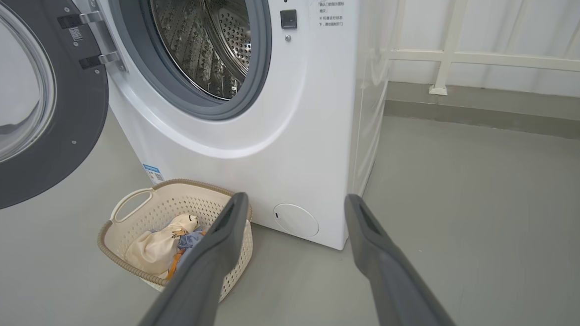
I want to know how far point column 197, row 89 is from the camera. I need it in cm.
~50 centimeters.
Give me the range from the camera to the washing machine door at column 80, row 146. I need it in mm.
~466 millimeters.
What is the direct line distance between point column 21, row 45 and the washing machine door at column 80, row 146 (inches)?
~8 inches.
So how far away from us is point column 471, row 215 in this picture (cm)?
~58 centimeters.
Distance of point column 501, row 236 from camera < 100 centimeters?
Yes.
